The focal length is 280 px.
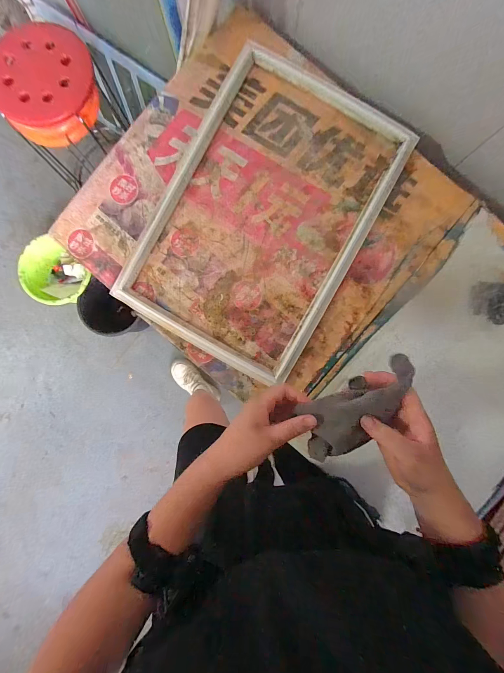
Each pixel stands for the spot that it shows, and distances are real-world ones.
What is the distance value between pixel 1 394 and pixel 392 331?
170.8 centimetres

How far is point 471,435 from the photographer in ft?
1.682

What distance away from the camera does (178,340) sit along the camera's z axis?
51.8 centimetres

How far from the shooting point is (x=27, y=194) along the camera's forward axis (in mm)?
1352

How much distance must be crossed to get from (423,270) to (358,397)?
1.097 ft

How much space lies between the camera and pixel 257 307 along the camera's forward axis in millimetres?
509

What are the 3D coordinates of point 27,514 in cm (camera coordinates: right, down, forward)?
(-106.4, 84.2, 134.2)

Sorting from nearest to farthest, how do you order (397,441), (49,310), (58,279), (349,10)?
(397,441), (349,10), (58,279), (49,310)

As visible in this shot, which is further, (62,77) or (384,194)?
(62,77)

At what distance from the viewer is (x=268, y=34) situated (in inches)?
20.89

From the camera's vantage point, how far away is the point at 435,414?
1.722 ft

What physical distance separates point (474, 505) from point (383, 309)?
386 millimetres

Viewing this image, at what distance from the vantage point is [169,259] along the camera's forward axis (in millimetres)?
512

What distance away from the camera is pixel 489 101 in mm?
439

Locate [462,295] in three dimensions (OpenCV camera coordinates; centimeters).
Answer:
(36.5, -7.2, 49.0)

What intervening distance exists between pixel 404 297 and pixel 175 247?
0.421 metres

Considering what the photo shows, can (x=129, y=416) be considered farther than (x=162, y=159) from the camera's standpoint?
Yes

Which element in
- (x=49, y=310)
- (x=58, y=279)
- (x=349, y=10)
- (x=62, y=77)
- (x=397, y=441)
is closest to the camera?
(x=397, y=441)

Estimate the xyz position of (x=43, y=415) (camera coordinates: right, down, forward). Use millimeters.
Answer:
(-1006, 384, 1370)

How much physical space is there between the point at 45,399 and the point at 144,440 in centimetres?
52.1

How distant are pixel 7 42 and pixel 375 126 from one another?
3.756 ft

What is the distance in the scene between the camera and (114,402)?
4.446 feet

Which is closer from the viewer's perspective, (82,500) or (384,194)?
(384,194)
